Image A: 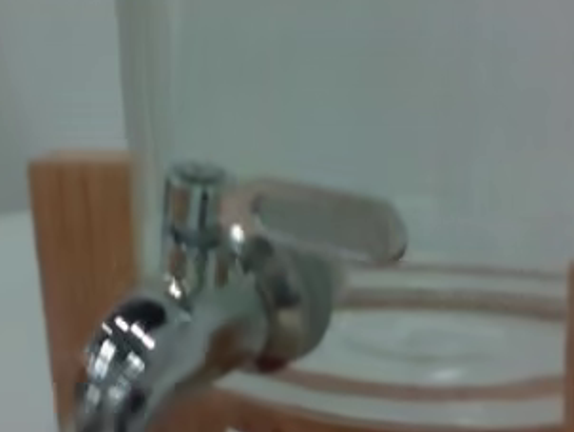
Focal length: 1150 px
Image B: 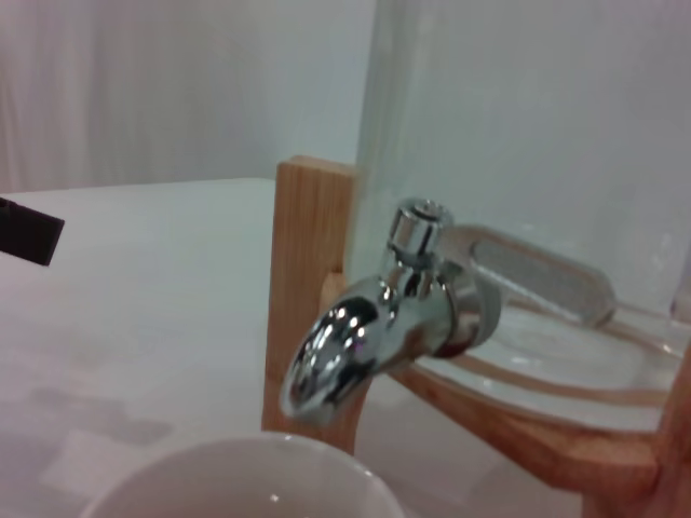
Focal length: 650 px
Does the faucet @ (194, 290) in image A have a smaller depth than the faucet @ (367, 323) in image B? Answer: no
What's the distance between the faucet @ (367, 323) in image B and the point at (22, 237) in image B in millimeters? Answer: 158mm
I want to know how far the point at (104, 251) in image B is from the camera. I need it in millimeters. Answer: 522mm
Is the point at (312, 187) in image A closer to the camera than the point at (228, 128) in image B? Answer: yes
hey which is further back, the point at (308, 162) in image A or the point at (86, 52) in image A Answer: the point at (86, 52) in image A
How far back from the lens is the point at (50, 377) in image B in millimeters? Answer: 370mm
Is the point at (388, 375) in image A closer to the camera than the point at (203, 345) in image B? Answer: yes
